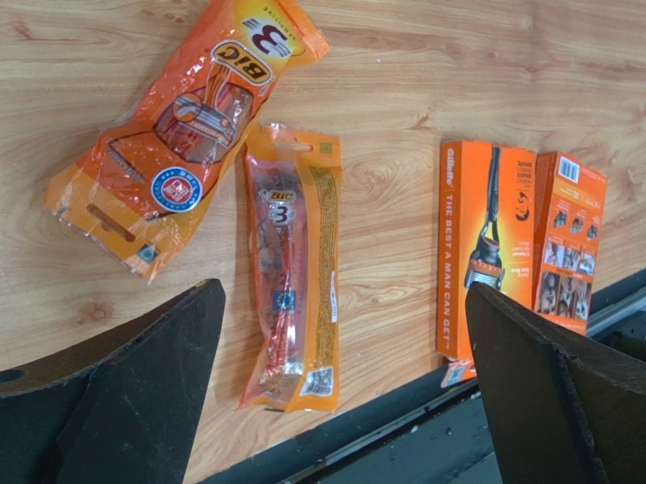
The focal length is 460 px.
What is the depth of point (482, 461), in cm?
41.8
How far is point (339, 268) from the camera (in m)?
0.33
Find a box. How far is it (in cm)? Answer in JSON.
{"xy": [486, 190], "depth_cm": 38.1}
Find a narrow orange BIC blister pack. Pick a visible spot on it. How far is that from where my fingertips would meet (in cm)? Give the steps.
Where the fingertips would meet: at (344, 292), depth ≈ 14.9 cm
Narrow orange BIC blister pack: at (130, 194), depth ≈ 23.1 cm
Forward = object depth - fingertip depth = 23.1 - 14.9 = 8.2 cm
Right of the fingertips ≈ -10.8 cm
Down from the fingertips ≈ -3.8 cm
Straight-line distance = sqrt(forward^2 + right^2 + down^2) = sqrt(8.2^2 + (-10.8)^2 + (-3.8)^2) = 14.1 cm
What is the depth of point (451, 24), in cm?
38.2
